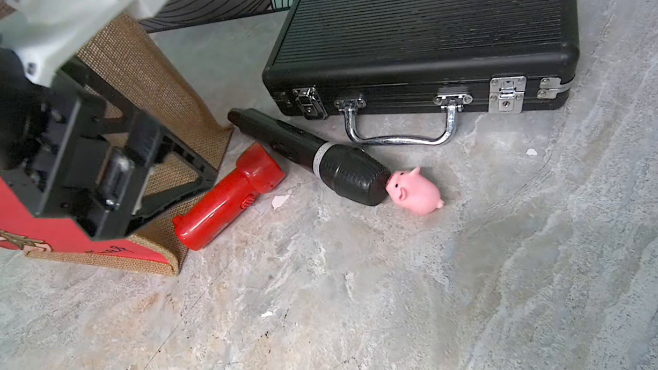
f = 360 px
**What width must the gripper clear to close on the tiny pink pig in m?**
For the tiny pink pig, the width is 0.04 m.

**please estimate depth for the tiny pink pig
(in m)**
The distance from the camera to the tiny pink pig is 0.31 m.

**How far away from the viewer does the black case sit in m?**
In this image, the depth of the black case is roughly 0.35 m.

